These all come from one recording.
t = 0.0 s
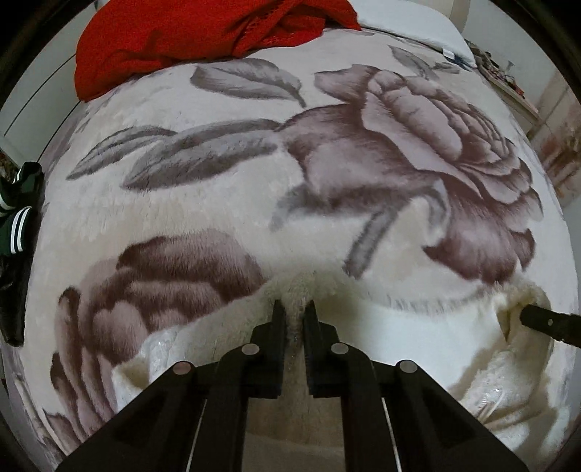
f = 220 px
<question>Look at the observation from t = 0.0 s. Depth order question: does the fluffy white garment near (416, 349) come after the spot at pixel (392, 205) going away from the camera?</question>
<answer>no</answer>
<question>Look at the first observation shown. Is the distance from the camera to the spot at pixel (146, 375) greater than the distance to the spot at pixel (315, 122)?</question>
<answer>no</answer>
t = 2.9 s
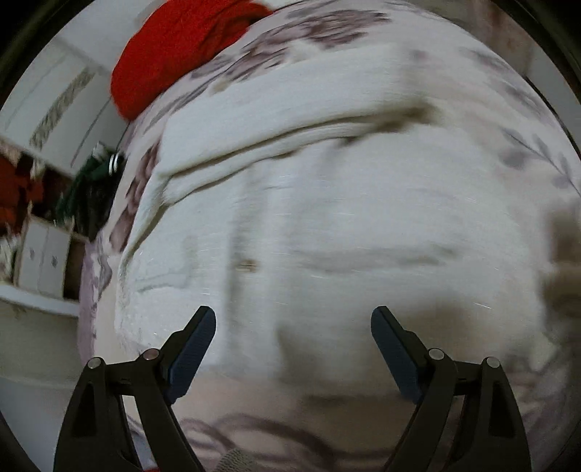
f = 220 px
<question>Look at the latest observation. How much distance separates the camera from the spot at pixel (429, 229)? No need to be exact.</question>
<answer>173 mm</answer>
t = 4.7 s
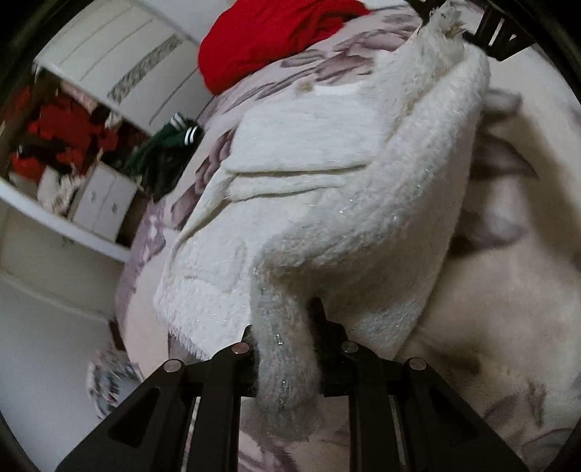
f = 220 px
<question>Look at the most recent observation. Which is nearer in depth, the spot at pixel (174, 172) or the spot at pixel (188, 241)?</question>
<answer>the spot at pixel (188, 241)</answer>
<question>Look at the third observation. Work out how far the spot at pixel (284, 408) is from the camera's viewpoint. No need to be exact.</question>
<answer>68 mm</answer>
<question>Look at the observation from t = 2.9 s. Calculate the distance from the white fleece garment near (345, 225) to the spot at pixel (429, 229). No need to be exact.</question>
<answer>81 mm</answer>
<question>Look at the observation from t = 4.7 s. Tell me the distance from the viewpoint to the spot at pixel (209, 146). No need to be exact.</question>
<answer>611 mm</answer>
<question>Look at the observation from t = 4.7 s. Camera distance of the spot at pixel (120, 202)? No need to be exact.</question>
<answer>1134 mm</answer>
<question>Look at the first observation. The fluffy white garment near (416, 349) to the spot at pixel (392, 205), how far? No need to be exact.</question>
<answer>132 mm</answer>
